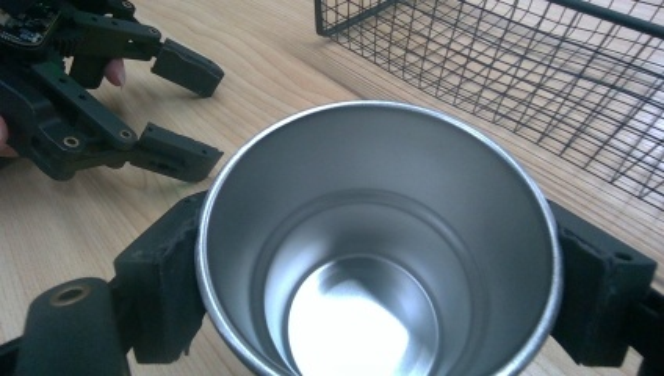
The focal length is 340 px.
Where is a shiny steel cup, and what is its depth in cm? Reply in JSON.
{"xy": [379, 251], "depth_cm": 11.9}
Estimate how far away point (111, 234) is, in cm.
17.5
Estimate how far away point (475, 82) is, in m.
0.235
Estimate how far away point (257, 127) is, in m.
0.219
